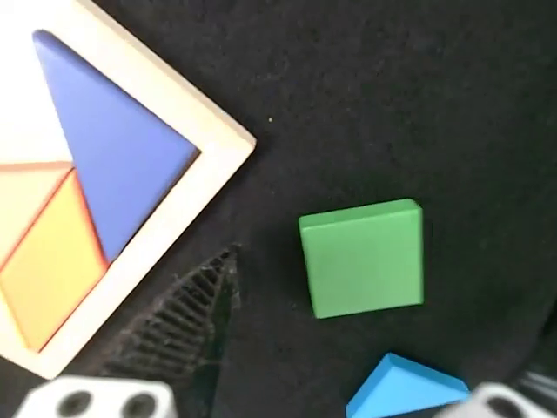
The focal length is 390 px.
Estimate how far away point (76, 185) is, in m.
0.112
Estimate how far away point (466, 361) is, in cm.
15.3
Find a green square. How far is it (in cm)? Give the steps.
Position in the image: (362, 252)
Opposite edges: (307, 268), (421, 249)
Apparent size = √((421 − 307)² + (268 − 249)²) = 116 px
Physical size ≈ 3.5 cm
Depth = focal length × physical size / apparent size = 390 × 3.5 / 116 = 11.8 cm
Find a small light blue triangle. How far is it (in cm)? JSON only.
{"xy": [401, 387], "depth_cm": 14.7}
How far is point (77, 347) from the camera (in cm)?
14.2
